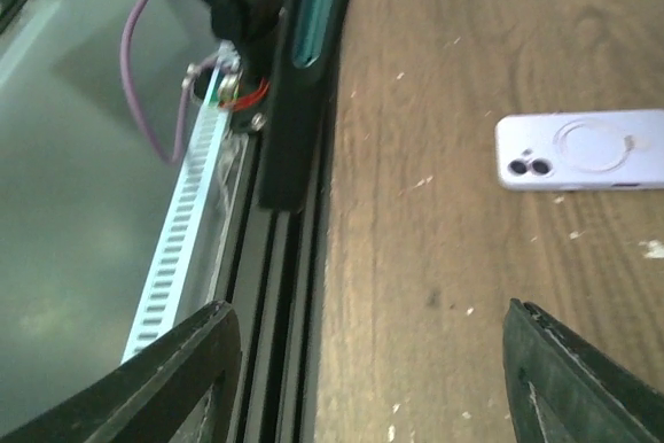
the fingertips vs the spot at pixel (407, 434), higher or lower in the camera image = Higher
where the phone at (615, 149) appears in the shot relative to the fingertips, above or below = Above
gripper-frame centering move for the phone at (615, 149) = Right: 20.4cm; down: 7.3cm
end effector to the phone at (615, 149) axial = 27.4cm
